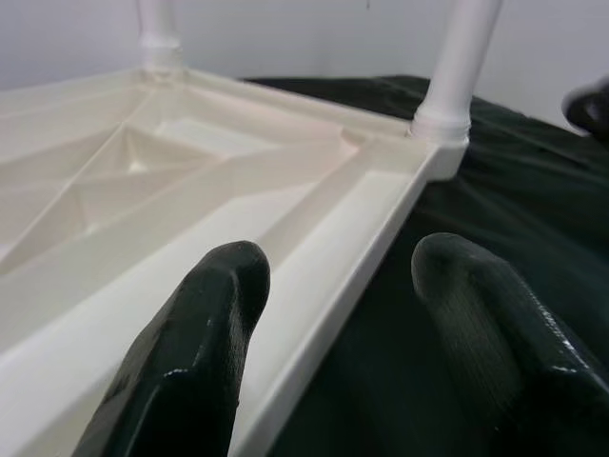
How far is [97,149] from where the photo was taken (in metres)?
0.307

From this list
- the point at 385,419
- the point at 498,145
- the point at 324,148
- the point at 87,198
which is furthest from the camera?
the point at 498,145

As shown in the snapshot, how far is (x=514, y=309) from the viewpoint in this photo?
0.209ft

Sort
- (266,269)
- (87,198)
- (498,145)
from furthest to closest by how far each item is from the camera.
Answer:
(498,145) → (87,198) → (266,269)

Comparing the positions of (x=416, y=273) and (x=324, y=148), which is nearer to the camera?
(x=416, y=273)

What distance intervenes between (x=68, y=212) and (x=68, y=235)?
15 millimetres

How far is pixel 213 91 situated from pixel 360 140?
0.173 metres

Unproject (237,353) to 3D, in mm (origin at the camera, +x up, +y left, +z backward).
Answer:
(-24, 13, -73)

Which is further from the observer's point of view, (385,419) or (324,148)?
(324,148)

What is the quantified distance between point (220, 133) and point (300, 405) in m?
0.288

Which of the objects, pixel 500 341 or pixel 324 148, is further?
pixel 324 148

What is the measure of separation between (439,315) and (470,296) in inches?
0.67

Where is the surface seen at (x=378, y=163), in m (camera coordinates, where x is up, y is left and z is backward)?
(0.059, -0.062, -0.332)

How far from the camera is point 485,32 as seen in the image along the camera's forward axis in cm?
29.0

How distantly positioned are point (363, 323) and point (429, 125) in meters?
0.208

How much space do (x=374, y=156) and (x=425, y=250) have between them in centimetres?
24.9

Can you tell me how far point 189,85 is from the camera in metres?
0.410

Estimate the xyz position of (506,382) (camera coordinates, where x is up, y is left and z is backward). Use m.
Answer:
(-0.025, -0.033, -0.061)

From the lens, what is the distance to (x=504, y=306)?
6.5 centimetres

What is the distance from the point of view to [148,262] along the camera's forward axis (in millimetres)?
209

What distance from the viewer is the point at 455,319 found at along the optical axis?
0.258ft

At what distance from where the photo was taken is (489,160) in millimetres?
410

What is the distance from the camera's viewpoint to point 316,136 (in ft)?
1.167
